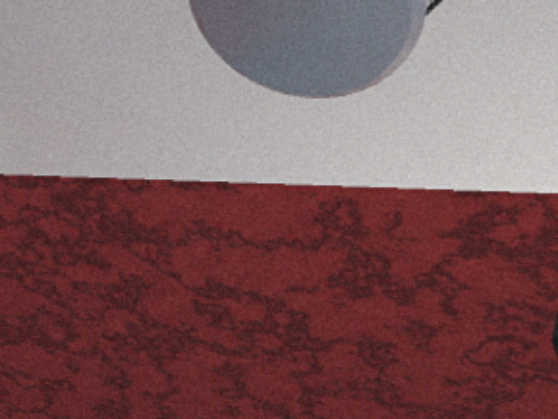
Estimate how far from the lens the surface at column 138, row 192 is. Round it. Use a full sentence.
The range from the camera to the surface at column 138, row 192 is 190 centimetres.

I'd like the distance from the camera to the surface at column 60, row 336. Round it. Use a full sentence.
The surface at column 60, row 336 lies at roughly 250 centimetres from the camera.

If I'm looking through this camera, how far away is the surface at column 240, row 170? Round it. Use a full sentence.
The camera sees the surface at column 240, row 170 at a depth of 42 centimetres.

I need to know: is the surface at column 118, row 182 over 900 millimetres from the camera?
Yes

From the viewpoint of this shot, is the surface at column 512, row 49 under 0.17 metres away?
No

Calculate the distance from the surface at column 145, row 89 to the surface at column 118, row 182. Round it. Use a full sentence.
Taking depth into account, the surface at column 145, row 89 and the surface at column 118, row 182 are 154 centimetres apart.

